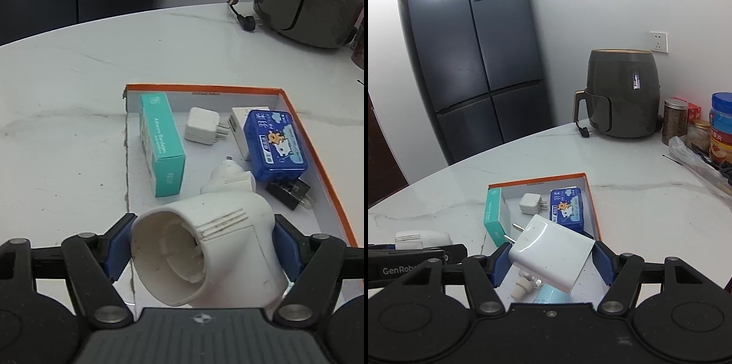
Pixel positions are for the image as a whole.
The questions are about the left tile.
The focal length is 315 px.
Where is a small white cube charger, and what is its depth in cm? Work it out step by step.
Pixel: (202, 126)
Edges: (203, 144), (211, 110)
Span in the image = √((211 − 203)² + (144 − 110)²) = 35 px
Real span ≈ 4.6 cm
Distance from the camera = focal length × real span / span in the image = 315 × 4.6 / 35 = 41.4 cm
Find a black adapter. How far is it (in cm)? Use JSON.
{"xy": [289, 194], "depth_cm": 36.0}
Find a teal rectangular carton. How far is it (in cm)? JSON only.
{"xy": [162, 144], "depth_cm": 31.1}
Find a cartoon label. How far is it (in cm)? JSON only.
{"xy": [275, 146], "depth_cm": 35.6}
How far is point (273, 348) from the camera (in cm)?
5.0
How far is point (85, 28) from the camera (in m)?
0.583
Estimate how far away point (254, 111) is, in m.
0.383
